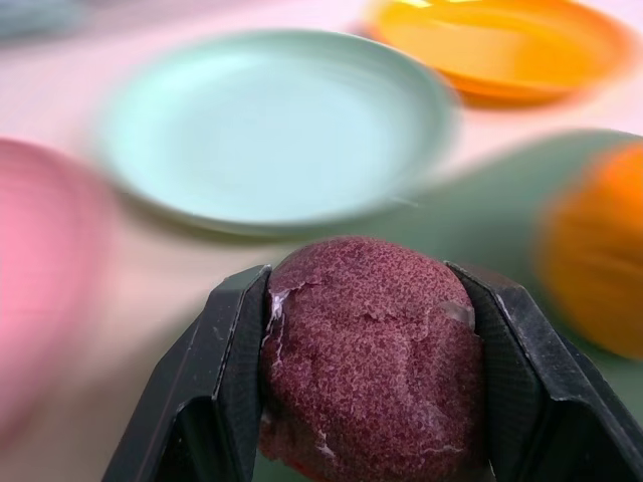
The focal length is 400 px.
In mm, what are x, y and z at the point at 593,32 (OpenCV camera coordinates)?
(221, -171, 318)

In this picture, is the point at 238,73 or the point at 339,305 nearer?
the point at 339,305

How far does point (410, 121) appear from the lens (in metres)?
0.242

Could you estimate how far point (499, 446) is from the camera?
0.068 meters

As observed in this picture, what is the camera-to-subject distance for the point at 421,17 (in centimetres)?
34.4

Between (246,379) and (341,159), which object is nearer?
(246,379)

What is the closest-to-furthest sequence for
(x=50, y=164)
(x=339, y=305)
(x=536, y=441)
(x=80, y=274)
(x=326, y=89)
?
1. (x=536, y=441)
2. (x=339, y=305)
3. (x=80, y=274)
4. (x=50, y=164)
5. (x=326, y=89)

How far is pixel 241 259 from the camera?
0.177 meters

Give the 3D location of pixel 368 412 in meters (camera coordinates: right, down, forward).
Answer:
(0.008, 0.029, 0.068)

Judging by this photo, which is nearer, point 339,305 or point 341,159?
point 339,305

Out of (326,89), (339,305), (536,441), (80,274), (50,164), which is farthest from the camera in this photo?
(326,89)

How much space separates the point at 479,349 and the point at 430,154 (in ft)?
0.490

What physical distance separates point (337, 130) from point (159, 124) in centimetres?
11.0

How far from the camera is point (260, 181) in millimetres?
212

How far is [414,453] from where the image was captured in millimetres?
65

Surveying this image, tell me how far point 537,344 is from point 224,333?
2.07 inches

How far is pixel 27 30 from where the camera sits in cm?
34.5

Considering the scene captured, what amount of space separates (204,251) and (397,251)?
4.41 inches

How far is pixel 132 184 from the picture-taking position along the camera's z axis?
0.190 m

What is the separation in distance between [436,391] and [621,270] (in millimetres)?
82

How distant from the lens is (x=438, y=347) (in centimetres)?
7.6

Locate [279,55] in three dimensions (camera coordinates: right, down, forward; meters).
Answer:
(-0.031, -0.139, 0.292)
